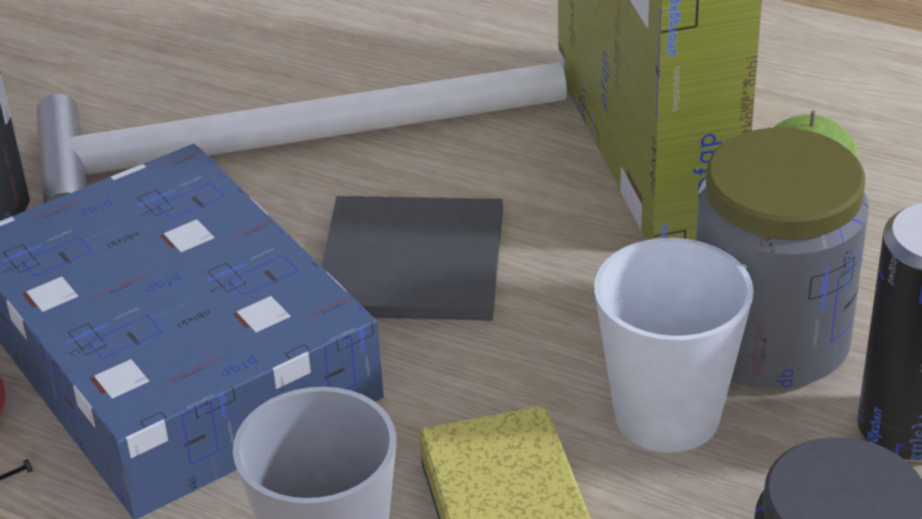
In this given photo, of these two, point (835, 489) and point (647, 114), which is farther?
point (647, 114)

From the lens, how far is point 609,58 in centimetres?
110.6

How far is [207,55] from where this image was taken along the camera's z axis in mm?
1276

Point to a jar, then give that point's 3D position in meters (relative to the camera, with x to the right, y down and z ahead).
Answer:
[789, 247], at (0.166, -0.006, 0.932)

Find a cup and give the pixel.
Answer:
(668, 370)

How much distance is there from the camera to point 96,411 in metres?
0.92

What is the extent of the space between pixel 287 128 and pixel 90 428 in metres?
0.30

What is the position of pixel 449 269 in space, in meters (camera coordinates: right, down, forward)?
(-0.006, 0.006, 1.072)

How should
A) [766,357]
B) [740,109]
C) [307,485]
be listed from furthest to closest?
[740,109], [766,357], [307,485]

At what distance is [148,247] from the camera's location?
1.02 metres

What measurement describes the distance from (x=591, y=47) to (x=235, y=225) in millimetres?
261

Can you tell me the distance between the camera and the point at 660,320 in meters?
0.98

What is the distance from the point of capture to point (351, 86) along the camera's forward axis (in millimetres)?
1240

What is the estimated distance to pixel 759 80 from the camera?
122.8 cm

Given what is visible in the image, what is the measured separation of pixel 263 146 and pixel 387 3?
0.631 feet

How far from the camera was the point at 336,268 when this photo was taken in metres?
1.08

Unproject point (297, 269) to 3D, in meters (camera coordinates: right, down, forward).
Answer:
(-0.089, 0.005, 1.002)

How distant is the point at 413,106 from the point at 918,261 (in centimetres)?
41.1

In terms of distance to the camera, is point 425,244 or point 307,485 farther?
point 425,244
